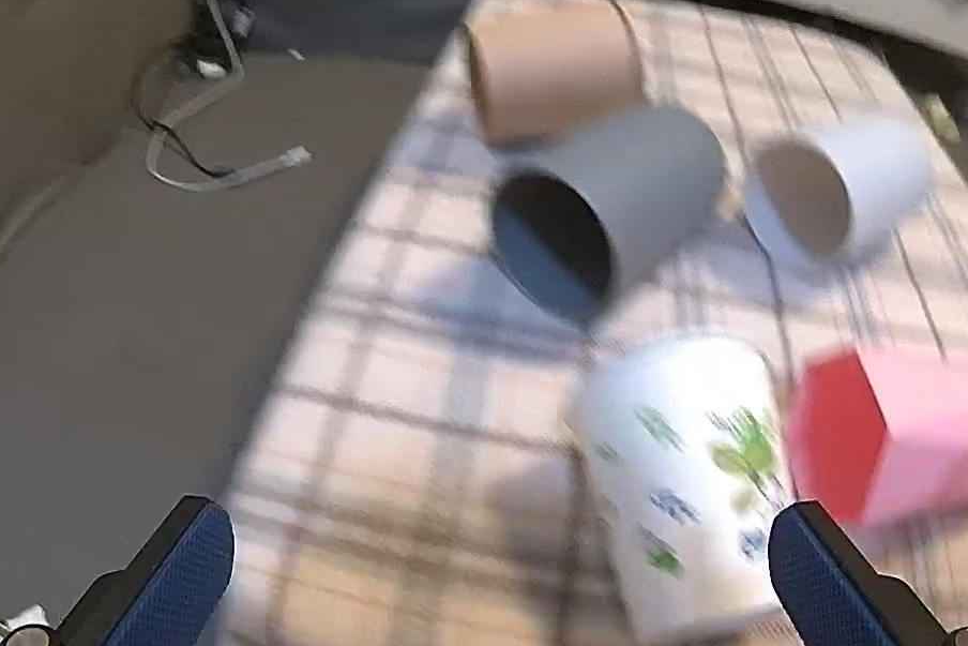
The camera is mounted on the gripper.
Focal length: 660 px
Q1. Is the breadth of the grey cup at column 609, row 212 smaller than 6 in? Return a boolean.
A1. true

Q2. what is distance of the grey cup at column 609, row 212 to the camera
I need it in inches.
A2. 9.5 in

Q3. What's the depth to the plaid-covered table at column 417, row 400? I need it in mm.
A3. 254 mm

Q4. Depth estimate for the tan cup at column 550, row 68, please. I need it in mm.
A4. 331 mm

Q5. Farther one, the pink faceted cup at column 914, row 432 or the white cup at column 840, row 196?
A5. the white cup

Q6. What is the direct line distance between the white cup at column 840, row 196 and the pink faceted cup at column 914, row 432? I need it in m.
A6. 0.137 m

